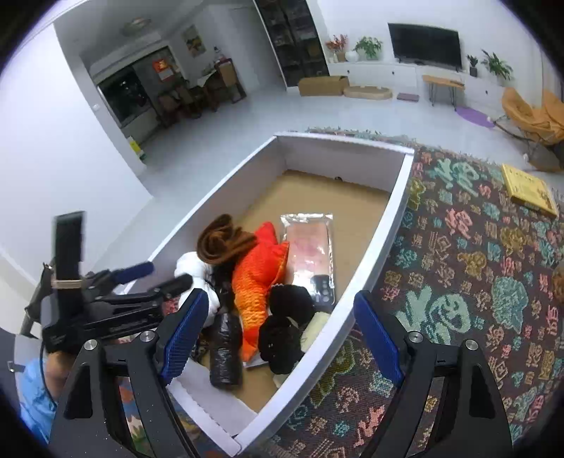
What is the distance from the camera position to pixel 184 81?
138.33 inches

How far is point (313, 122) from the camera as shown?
199.5 cm

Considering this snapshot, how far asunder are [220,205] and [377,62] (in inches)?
112.89

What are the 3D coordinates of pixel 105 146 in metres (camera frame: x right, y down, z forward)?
(-1.625, -0.807, 1.438)

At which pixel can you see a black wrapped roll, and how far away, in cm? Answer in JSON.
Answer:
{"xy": [226, 356], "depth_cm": 26.0}

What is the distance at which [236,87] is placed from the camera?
3.374 meters

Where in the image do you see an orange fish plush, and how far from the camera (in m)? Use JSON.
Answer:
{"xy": [257, 278], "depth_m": 0.317}

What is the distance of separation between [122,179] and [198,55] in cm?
325.7

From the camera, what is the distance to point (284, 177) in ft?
1.630

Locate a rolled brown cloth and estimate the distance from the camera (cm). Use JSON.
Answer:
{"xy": [222, 240], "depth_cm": 35.2}

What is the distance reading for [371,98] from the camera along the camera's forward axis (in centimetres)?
205.7

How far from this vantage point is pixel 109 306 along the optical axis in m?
0.142

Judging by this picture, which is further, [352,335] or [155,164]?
[155,164]

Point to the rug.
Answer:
(476,282)

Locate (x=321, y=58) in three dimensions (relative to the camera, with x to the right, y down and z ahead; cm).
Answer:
(59.3, -248.1, 233.8)

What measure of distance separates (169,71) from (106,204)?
356.1 centimetres

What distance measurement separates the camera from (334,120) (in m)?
1.912

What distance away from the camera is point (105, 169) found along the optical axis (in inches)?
60.18

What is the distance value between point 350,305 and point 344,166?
0.994 ft

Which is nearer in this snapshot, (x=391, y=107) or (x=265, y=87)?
(x=391, y=107)

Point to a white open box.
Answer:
[395, 218]

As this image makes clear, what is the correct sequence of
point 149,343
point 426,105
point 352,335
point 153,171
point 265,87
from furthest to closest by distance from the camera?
point 265,87
point 153,171
point 426,105
point 352,335
point 149,343

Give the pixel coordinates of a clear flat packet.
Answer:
(310, 247)
